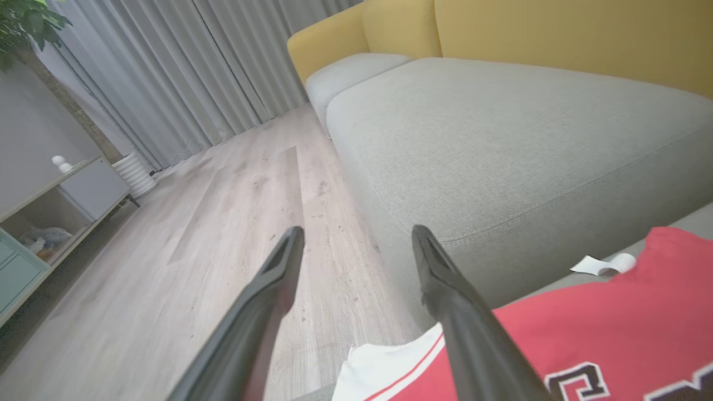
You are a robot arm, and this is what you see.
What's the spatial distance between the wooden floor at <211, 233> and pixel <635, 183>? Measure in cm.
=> 155.5 centimeters
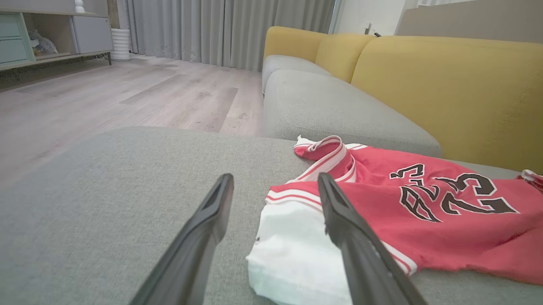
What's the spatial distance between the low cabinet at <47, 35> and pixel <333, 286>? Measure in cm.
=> 286.2 centimeters
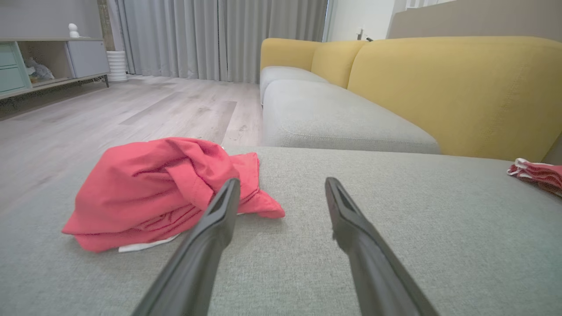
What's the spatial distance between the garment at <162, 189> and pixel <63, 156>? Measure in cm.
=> 128.6 centimeters
